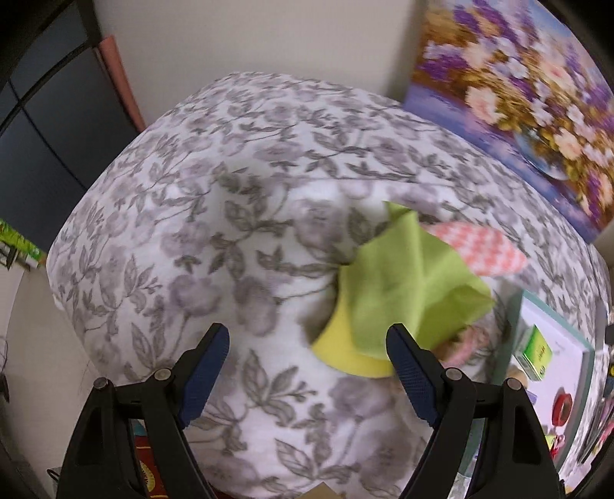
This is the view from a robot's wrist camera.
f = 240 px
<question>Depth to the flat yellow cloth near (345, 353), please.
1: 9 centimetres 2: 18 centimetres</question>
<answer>2</answer>
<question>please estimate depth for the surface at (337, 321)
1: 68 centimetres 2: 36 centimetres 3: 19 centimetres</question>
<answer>3</answer>
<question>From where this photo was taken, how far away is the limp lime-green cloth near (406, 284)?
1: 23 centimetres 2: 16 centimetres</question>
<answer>2</answer>
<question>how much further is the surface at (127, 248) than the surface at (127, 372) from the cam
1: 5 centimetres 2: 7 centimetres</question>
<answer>2</answer>
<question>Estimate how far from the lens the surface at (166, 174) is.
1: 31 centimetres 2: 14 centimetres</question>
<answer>1</answer>
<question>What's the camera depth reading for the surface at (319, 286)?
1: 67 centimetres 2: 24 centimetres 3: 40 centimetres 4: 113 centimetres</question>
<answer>2</answer>
